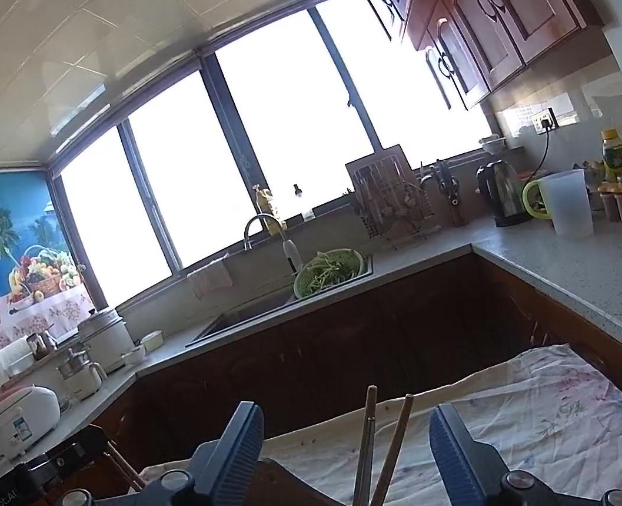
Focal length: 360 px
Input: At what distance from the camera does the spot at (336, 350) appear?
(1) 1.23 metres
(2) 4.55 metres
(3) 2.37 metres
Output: 1
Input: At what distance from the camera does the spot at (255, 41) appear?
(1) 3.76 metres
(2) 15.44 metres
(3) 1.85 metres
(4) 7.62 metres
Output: 3
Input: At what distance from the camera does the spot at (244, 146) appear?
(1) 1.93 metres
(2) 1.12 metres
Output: 1
